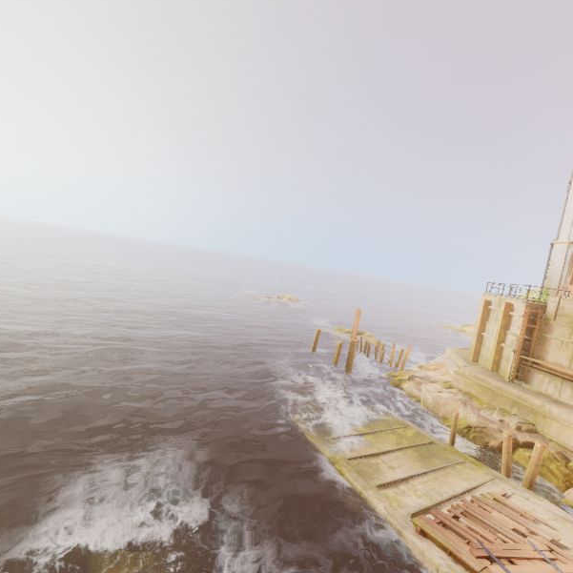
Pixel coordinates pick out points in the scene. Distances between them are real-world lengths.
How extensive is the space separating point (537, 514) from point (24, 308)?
134 ft

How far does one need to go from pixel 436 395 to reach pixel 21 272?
6229 cm

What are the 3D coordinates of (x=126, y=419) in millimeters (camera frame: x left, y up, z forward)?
(7984, -6620, 15159)

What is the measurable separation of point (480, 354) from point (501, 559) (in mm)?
18514

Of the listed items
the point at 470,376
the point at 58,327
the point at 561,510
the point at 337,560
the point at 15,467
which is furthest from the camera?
the point at 58,327

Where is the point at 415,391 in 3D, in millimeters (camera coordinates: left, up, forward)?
(-9015, -7390, 21583)

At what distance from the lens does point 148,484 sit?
446 inches

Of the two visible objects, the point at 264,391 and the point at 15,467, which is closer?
the point at 15,467

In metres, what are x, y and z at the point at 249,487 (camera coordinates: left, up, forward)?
(1.47, -7.95, 12.08)

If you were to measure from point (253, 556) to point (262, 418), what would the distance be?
823cm

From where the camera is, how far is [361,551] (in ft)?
32.6

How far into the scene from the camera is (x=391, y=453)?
14453mm

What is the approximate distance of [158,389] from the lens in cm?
1866

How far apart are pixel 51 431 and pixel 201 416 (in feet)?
21.6

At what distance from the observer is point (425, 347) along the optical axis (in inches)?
1708

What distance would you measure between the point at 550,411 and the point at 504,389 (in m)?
2.39

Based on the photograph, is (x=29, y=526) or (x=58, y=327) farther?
(x=58, y=327)

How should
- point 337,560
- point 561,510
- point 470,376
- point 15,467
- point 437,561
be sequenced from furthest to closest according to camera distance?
1. point 470,376
2. point 561,510
3. point 15,467
4. point 337,560
5. point 437,561

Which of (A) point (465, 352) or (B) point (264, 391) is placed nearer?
(B) point (264, 391)

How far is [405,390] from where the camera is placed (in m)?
22.1

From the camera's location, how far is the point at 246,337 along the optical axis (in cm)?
3354

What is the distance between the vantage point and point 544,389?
58.4 ft

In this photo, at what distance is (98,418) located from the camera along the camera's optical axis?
14.9 m
